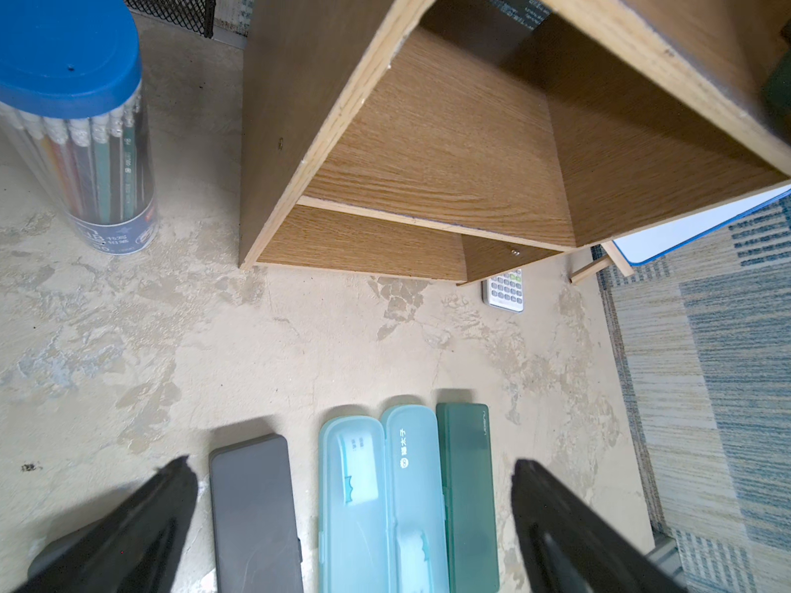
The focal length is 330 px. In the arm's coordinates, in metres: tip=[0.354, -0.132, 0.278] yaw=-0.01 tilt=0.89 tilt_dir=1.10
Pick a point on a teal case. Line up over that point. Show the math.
Teal case: at (383, 552)
Spot straight below the gripper: (226, 423)
Error right in the picture ≈ 0.163 m
Error up in the picture ≈ -0.122 m
Picture right, in the arm's axes = (cos(yaw), sin(yaw)) = (cos(-0.01), sin(-0.01)) = (1.000, -0.010)
Picture up, in the arm's axes = (-sin(yaw), cos(yaw)) = (0.010, 1.000)
Move = error right × picture right + error up × picture up = 0.163 × (1.000, -0.010) + (-0.122) × (0.010, 1.000) = (0.162, -0.124) m
Target = tip + move = (0.354, -0.132) + (0.162, -0.124) = (0.516, -0.256) m
Length of the move = √(0.162² + (-0.124)²) = 0.204 m
Lined up to begin with (within 0.02 m)? 0.204 ≥ 0.02, so no
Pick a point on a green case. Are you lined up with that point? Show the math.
Green case: at (469, 526)
Spot straight below the gripper: (226, 423)
Error right in the picture ≈ 0.280 m
Error up in the picture ≈ -0.116 m
Picture right, in the arm's axes = (cos(yaw), sin(yaw)) = (cos(-0.01), sin(-0.01)) = (1.000, -0.010)
Picture up, in the arm's axes = (-sin(yaw), cos(yaw)) = (0.010, 1.000)
Move = error right × picture right + error up × picture up = 0.280 × (1.000, -0.010) + (-0.116) × (0.010, 1.000) = (0.279, -0.119) m
Target = tip + move = (0.354, -0.132) + (0.279, -0.119) = (0.633, -0.251) m
Length of the move = √(0.279² + (-0.119)²) = 0.303 m
Lined up (within 0.02 m)? 0.303 ≥ 0.02, so no
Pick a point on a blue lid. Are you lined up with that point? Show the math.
Blue lid: at (51, 56)
Spot straight below the gripper: (226, 423)
Error right in the picture ≈ -0.110 m
Error up in the picture ≈ 0.146 m
Picture right, in the arm's axes = (cos(yaw), sin(yaw)) = (cos(-0.01), sin(-0.01)) = (1.000, -0.010)
Picture up, in the arm's axes = (-sin(yaw), cos(yaw)) = (0.010, 1.000)
Move = error right × picture right + error up × picture up = -0.110 × (1.000, -0.010) + 0.146 × (0.010, 1.000) = (-0.109, 0.147) m
Target = tip + move = (0.354, -0.132) + (-0.109, 0.147) = (0.245, 0.015) m
Length of the move = √((-0.109)² + 0.147²) = 0.183 m
Lined up (within 0.02 m)? 0.183 ≥ 0.02, so no
